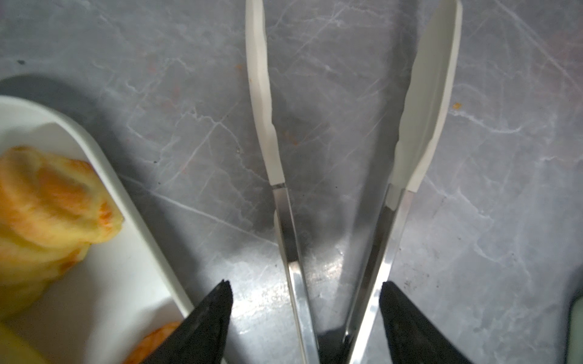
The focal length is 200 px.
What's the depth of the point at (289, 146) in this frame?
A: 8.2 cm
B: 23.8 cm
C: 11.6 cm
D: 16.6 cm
C
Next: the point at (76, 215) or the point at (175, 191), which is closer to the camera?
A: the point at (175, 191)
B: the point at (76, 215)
B
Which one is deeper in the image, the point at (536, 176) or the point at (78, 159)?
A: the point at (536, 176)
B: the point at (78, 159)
A
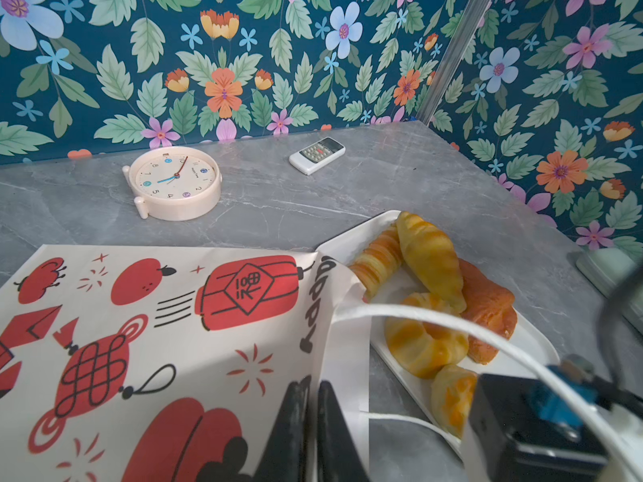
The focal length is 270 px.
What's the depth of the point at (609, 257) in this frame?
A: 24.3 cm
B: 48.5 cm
B
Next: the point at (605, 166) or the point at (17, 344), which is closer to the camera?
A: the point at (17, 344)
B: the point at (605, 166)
A
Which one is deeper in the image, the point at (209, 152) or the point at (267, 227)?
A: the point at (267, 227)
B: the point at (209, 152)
B
